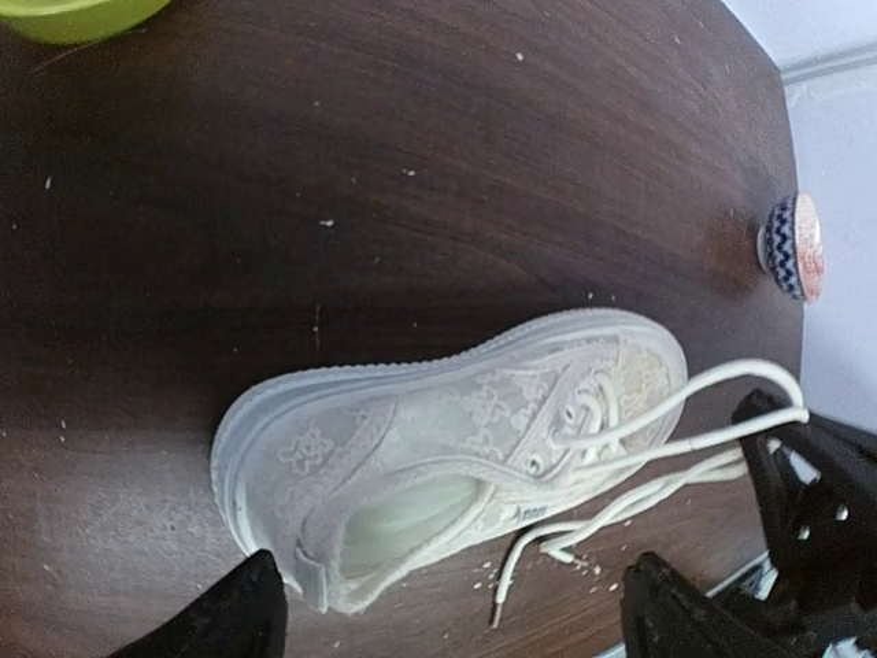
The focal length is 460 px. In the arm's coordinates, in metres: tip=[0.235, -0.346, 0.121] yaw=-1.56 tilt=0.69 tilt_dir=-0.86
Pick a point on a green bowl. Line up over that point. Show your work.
Green bowl: pixel (104, 23)
Where the gripper would land: (386, 527)
Error right in the picture ≈ -0.100 m
Error up in the picture ≈ 0.168 m
Picture right, in the arm's axes = (cos(yaw), sin(yaw)) = (cos(-1.56), sin(-1.56)) = (0.011, -1.000)
Picture up, in the arm's axes = (-sin(yaw), cos(yaw)) = (1.000, 0.011)
Move = error right × picture right + error up × picture up = -0.100 × (0.011, -1.000) + 0.168 × (1.000, 0.011) = (0.167, 0.102) m
New position = tip + move = (0.235, -0.346) + (0.167, 0.102) = (0.402, -0.244) m
Distance to move = √(0.167² + 0.102²) = 0.196 m
Already lined up (within 0.02 m)? 0.196 ≥ 0.02, so no
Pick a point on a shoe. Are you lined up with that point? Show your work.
Shoe: pixel (363, 472)
Where the gripper would land: (386, 527)
Error right in the picture ≈ -0.004 m
Error up in the picture ≈ 0.016 m
Picture right, in the arm's axes = (cos(yaw), sin(yaw)) = (cos(-1.56), sin(-1.56)) = (0.011, -1.000)
Picture up, in the arm's axes = (-sin(yaw), cos(yaw)) = (1.000, 0.011)
Move = error right × picture right + error up × picture up = -0.004 × (0.011, -1.000) + 0.016 × (1.000, 0.011) = (0.016, 0.004) m
New position = tip + move = (0.235, -0.346) + (0.016, 0.004) = (0.251, -0.342) m
Distance to move = √(0.016² + 0.004²) = 0.016 m
Lined up (within 0.02 m)? 0.016 < 0.02, so yes
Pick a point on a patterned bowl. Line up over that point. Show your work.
Patterned bowl: pixel (789, 239)
Where the gripper would land: (386, 527)
Error right in the picture ≈ 0.400 m
Error up in the picture ≈ 0.149 m
Picture right, in the arm's axes = (cos(yaw), sin(yaw)) = (cos(-1.56), sin(-1.56)) = (0.011, -1.000)
Picture up, in the arm's axes = (-sin(yaw), cos(yaw)) = (1.000, 0.011)
Move = error right × picture right + error up × picture up = 0.400 × (0.011, -1.000) + 0.149 × (1.000, 0.011) = (0.153, -0.398) m
New position = tip + move = (0.235, -0.346) + (0.153, -0.398) = (0.388, -0.744) m
Distance to move = √(0.153² + (-0.398)²) = 0.426 m
Already lined up (within 0.02 m)? 0.426 ≥ 0.02, so no
